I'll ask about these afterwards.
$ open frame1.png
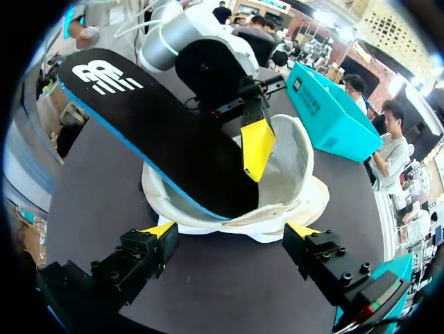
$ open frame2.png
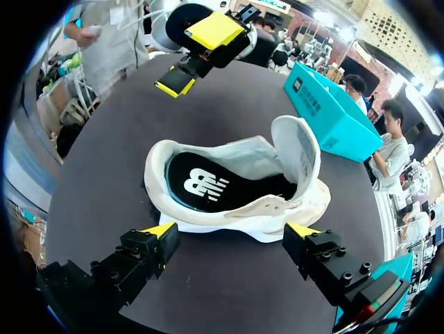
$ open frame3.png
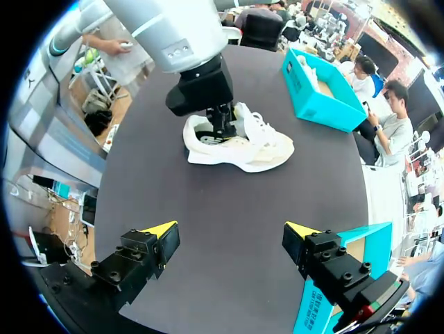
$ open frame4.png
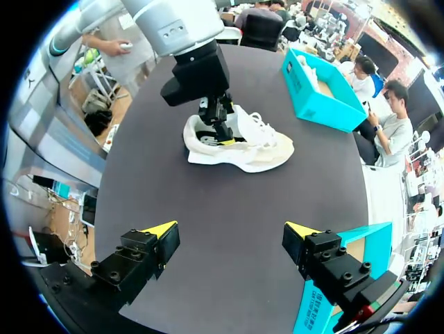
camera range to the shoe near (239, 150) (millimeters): 312
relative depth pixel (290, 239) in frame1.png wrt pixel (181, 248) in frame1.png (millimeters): -78
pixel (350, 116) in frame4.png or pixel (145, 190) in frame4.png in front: pixel (145, 190) in frame4.png
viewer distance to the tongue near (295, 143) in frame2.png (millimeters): 126
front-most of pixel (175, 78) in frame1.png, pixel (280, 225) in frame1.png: pixel (280, 225) in frame1.png
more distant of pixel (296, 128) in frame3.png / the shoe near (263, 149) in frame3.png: pixel (296, 128) in frame3.png
